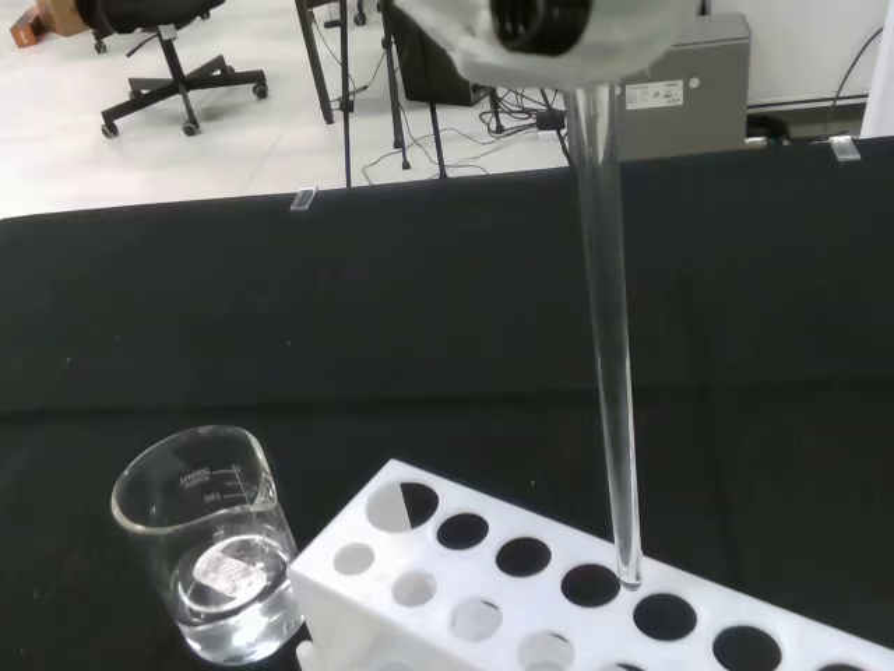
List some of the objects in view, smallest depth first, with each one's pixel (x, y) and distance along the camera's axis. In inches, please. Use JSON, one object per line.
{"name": "white test tube rack", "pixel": [422, 571], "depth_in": 13.1}
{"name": "clear glass beaker", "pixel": [200, 508], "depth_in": 17.1}
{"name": "gray metal box", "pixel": [693, 99], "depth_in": 83.4}
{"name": "cardboard box", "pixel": [28, 30], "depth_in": 186.8}

